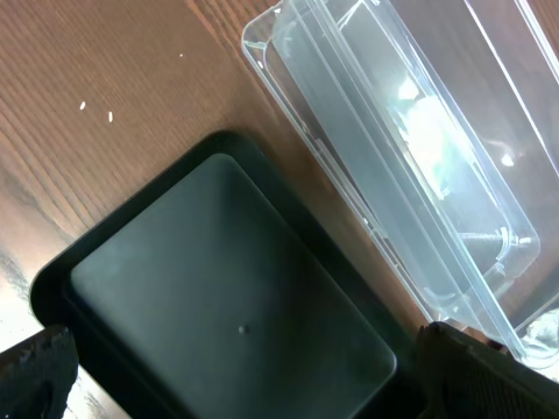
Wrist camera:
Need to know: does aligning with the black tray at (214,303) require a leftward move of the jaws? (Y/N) Y
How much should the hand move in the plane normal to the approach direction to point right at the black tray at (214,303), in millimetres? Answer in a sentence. The alignment correction needed for the black tray at (214,303) in the tool frame is 23 mm to the left and 126 mm down.
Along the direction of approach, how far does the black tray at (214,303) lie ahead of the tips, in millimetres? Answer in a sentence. Measured along the approach axis, the fingertips are short of the black tray at (214,303) by 167 mm.
